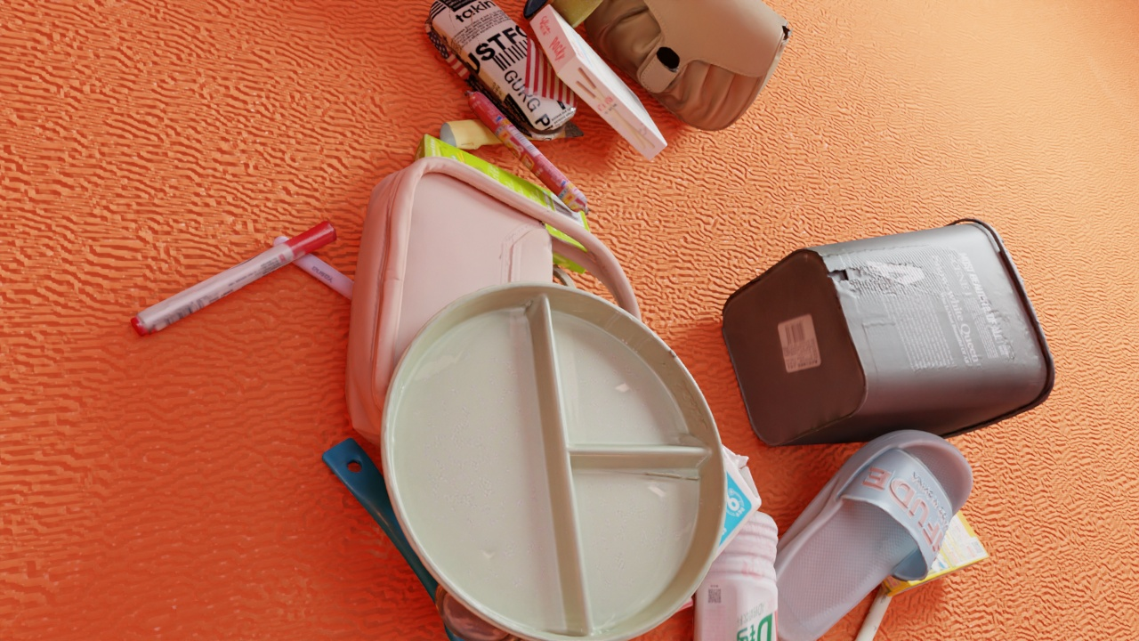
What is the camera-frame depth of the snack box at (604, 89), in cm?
77.0
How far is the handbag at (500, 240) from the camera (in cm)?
59.6
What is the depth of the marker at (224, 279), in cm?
54.9
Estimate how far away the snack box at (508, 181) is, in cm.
68.1
